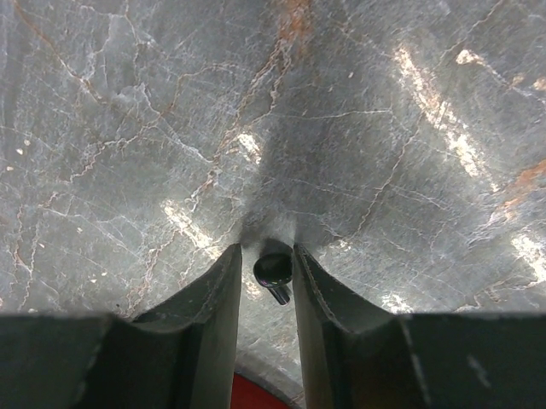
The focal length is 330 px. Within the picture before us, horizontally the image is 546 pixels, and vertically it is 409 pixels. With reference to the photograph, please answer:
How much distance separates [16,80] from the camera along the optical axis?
0.135 metres

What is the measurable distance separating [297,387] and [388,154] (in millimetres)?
154

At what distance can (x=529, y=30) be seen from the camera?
98mm

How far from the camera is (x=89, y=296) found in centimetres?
19.4

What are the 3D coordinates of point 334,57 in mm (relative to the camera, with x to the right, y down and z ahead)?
(21, -49, 111)

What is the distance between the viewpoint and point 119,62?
4.89 inches

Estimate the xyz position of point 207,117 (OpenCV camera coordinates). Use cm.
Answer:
(-2.5, -3.4, 12.9)

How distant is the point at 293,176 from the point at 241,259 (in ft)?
0.147

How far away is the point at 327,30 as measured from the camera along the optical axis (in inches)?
4.22

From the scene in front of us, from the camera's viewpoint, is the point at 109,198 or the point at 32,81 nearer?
the point at 32,81

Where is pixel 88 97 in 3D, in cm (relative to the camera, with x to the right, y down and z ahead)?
(-7.4, -4.4, 13.3)

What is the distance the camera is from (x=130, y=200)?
155 mm

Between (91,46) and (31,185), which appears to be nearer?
(91,46)

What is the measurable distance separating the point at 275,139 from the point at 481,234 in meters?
0.091

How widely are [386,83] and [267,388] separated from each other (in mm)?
188

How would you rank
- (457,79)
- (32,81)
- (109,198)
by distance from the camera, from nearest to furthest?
(457,79), (32,81), (109,198)

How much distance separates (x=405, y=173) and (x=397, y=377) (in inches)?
4.02

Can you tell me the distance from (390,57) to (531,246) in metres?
0.094

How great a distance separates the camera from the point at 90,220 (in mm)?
165

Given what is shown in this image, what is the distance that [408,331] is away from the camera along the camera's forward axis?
0.108ft

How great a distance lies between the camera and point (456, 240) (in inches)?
5.32

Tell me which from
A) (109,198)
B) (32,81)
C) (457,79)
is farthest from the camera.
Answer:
(109,198)
